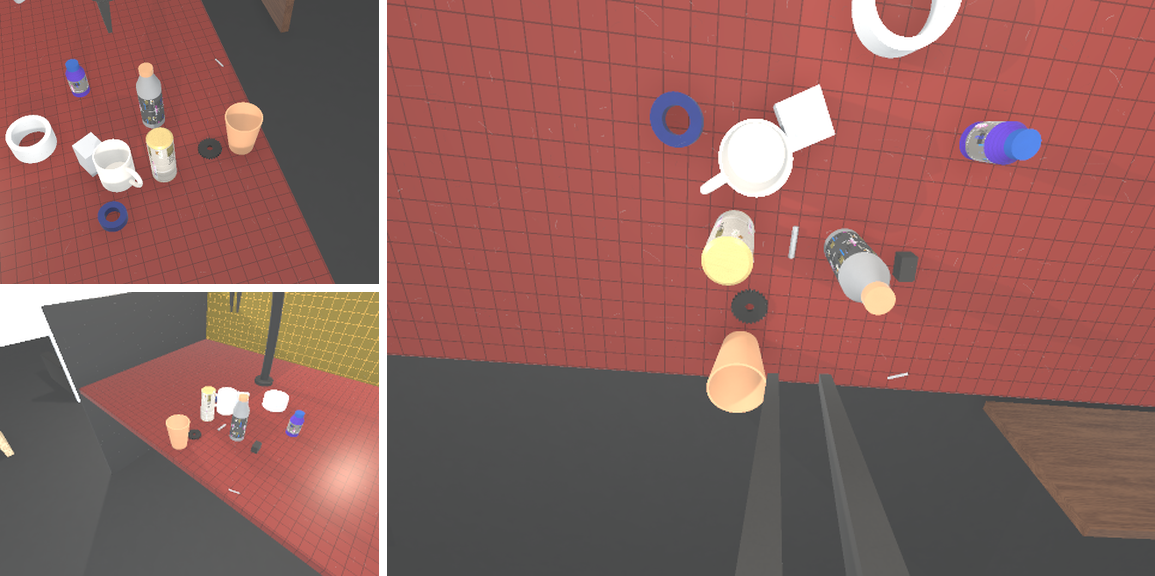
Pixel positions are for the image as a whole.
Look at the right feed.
From the hand's current position, the can near (729,248) is to the left.
Measured left/right from the fingertips, the block near (805,118) sits 2.1 centimetres to the right.
Seen from the hand camera, aiming at the block near (805,118) calls for a shift up.
The lateral and vertical move bringing the gripper in line with the mug near (753,158) is 3.6 centimetres to the left and 5.4 centimetres up.
Only counting the approach direction, the gear near (752,299) is forward of the fingertip plane by 37.4 centimetres.
For a straight-on approach to the roll of tape near (661,123), shift the end effector 14.0 centimetres to the left and 9.4 centimetres up.
To point right at the cup near (737,379), I need to shift 6.2 centimetres to the left and 24.9 centimetres down.
